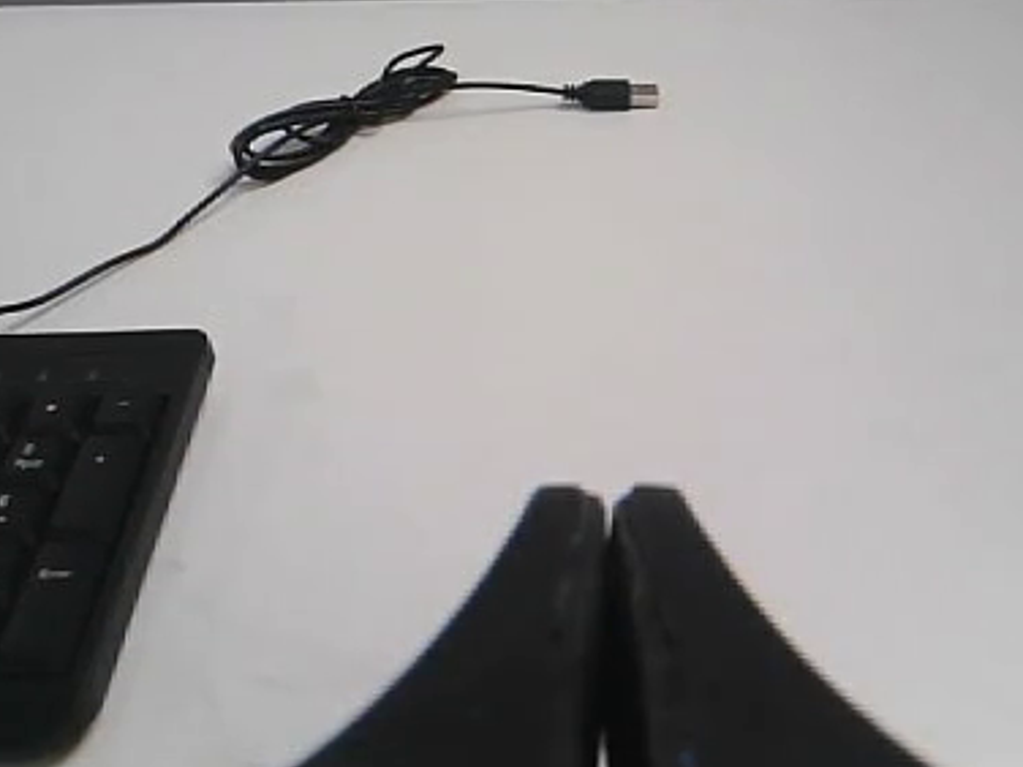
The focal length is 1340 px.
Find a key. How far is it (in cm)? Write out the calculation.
Location: (50, 618)
Opposite edges: (27, 670), (80, 545)
Size in pixels = sqrt((80 - 27)^2 + (670 - 545)^2) = 136 px
Physical size: about 3.3 cm
Distance from the camera = focal length * physical size / size in pixels = 1340 * 3.3 / 136 = 32.5 cm
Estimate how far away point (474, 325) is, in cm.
44.1
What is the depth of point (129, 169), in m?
0.537
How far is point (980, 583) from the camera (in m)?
0.342
